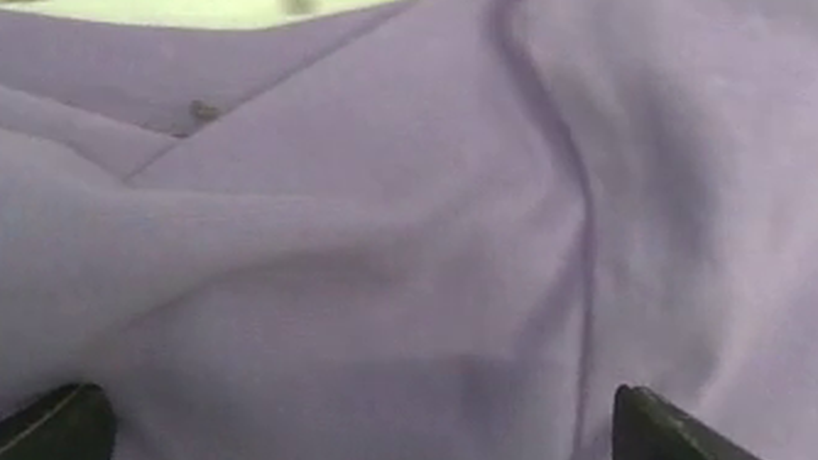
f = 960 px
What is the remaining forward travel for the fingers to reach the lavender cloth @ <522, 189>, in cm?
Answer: 4.0 cm forward.
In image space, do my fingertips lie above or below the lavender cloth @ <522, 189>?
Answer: Below.
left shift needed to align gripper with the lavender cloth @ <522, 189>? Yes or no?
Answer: no
